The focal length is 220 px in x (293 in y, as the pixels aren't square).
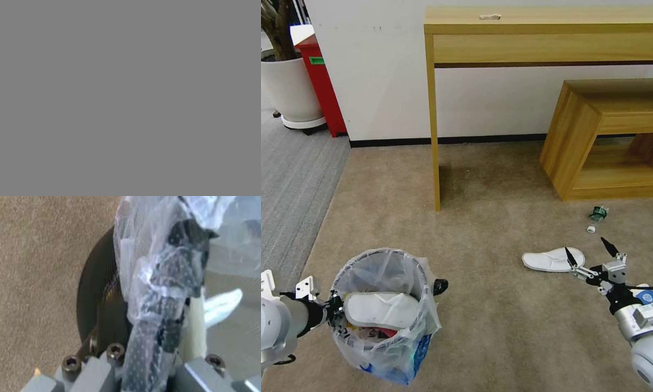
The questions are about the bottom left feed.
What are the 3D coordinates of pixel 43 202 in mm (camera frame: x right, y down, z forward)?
(-154, -123, 382)

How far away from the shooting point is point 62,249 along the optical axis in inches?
15.73

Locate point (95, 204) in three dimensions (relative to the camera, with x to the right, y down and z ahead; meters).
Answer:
(-0.069, -0.130, 0.425)

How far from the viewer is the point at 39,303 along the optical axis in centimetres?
37.8

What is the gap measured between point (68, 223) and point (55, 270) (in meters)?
0.07

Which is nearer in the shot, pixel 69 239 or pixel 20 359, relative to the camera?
pixel 20 359

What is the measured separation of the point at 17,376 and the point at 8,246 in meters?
0.17

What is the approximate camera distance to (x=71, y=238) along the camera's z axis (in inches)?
16.03

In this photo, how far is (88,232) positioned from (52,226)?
0.222 feet

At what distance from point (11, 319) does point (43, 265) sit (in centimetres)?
9.0

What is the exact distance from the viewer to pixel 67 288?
1.320ft

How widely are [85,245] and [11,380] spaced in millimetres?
226

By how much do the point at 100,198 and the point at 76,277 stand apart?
126mm

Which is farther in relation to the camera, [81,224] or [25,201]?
[81,224]

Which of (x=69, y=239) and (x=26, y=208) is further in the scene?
(x=69, y=239)

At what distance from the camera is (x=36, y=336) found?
0.38m

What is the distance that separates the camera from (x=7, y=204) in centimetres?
35.2

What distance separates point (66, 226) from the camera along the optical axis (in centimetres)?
40.3

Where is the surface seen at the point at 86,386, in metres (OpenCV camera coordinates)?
(-0.016, 0.025, 0.079)

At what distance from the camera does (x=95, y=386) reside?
3.12 inches

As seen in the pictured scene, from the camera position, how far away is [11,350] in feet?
1.18
